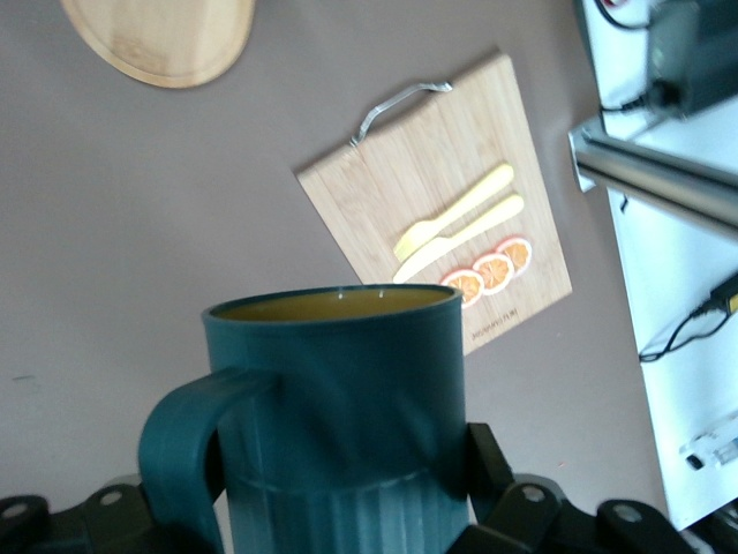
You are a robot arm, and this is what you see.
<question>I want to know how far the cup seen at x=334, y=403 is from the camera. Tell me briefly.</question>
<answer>About 101 millimeters from the camera.</answer>
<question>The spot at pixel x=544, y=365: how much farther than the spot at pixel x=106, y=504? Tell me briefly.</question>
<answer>by 591 millimeters</answer>
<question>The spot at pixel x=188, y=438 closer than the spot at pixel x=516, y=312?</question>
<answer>Yes.</answer>
